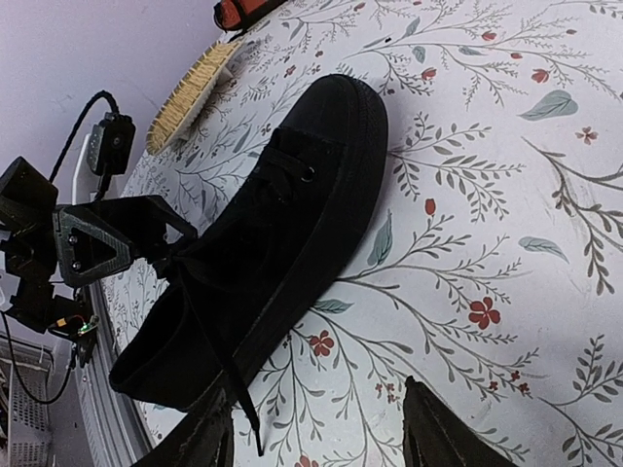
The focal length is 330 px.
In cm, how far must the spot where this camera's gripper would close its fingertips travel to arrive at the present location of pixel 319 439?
8.1

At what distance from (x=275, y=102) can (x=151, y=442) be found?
1.156 ft

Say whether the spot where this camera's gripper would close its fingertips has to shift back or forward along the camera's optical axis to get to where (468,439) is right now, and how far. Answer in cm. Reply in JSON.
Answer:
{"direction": "back", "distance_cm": 3.5}

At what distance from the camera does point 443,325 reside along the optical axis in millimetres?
138

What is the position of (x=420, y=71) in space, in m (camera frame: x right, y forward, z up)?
(0.075, 0.205, 0.112)

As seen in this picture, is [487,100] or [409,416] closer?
[409,416]

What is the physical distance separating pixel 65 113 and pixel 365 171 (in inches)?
26.76

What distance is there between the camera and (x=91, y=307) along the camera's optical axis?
463 millimetres

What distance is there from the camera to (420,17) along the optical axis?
22.7 cm

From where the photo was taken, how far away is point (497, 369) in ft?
0.376

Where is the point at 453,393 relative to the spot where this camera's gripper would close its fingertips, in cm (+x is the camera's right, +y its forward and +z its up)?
(5.9, 2.9, -1.7)

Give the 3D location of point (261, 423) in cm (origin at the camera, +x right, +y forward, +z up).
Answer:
(-3.1, 17.7, -11.7)

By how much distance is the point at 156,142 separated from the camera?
1.542 ft

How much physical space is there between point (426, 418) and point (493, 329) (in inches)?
2.75

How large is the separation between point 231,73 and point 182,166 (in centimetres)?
15.3

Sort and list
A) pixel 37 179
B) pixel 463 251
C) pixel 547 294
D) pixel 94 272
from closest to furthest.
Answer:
pixel 547 294 < pixel 463 251 < pixel 94 272 < pixel 37 179

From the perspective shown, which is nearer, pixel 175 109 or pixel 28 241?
pixel 28 241

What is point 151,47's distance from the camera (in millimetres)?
590

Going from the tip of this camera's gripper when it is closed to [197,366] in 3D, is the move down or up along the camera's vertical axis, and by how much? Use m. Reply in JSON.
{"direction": "down", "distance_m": 0.027}

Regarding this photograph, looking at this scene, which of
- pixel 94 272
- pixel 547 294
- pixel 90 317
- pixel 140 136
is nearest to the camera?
pixel 547 294

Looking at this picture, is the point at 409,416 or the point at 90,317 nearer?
the point at 409,416

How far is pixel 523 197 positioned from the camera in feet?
0.438

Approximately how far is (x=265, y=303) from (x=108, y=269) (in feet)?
0.416

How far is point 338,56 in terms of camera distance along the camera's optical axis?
0.278 meters

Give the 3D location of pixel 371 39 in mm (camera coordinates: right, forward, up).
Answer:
(52, 257, 170)

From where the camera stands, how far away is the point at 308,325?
0.186 metres

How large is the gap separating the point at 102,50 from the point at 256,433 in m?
0.735
